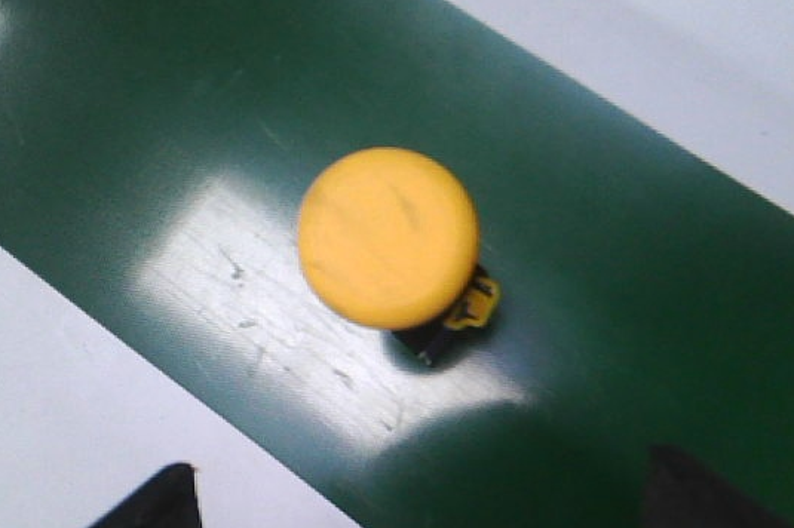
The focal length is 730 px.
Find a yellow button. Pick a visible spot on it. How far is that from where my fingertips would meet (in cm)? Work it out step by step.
Where the fingertips would meet: at (434, 512), depth ~ 11.7 cm
Yellow button: at (388, 232), depth ~ 9.8 cm
Forward = object depth - fingertip depth = 9.8 - 11.7 = -1.9 cm
Right of the fingertips ~ -0.7 cm
Down from the fingertips ~ -4.3 cm
Straight-line distance = sqrt(forward**2 + right**2 + down**2) = sqrt((-1.9)**2 + (-0.7)**2 + (-4.3)**2) = 4.8 cm
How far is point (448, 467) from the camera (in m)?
0.211
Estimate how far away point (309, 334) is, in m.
0.220
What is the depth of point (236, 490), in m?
0.285
